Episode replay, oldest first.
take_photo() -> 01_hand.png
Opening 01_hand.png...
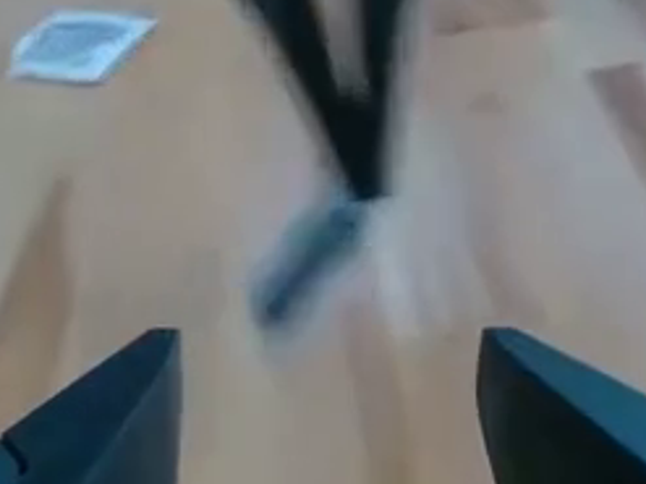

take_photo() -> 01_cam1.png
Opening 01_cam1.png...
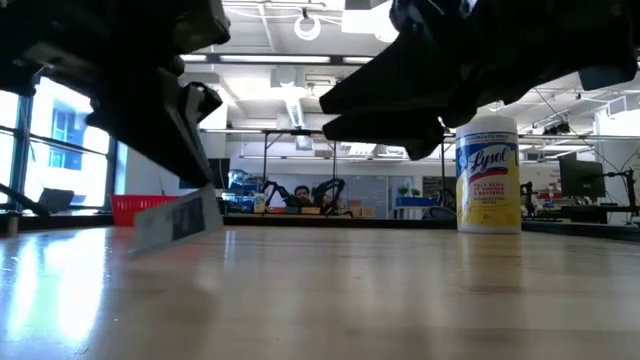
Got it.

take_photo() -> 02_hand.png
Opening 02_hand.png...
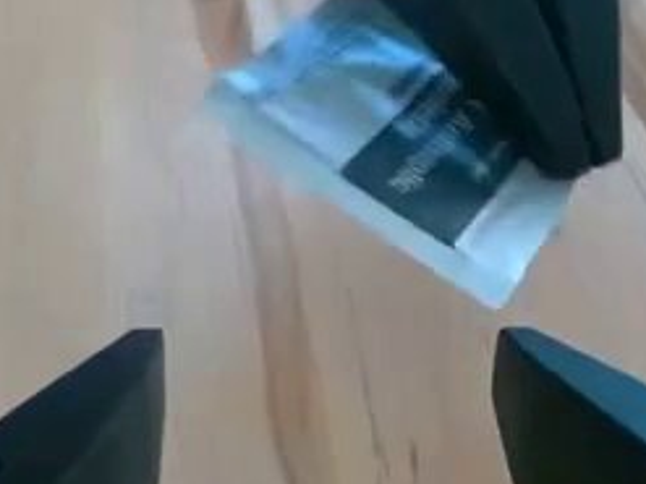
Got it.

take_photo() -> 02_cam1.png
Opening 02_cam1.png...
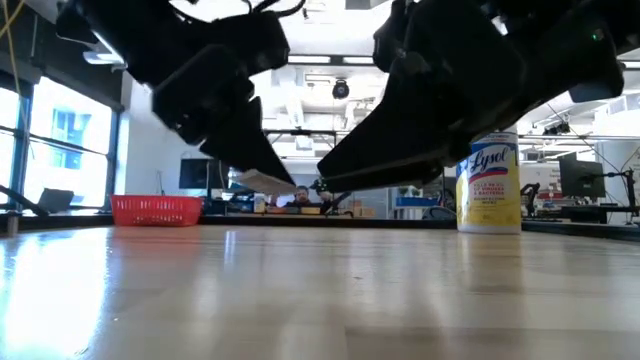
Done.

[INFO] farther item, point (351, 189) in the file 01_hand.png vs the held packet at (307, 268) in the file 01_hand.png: the held packet at (307, 268) in the file 01_hand.png
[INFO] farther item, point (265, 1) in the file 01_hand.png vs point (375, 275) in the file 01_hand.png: point (375, 275) in the file 01_hand.png
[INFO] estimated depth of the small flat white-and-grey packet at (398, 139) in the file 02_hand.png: 5.1 inches
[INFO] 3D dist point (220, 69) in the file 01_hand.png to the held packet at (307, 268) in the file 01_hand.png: 4.8 inches
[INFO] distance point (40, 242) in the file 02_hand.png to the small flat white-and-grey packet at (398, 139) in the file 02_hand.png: 4.2 inches
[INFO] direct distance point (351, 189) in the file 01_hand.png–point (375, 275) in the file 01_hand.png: 2.3 inches
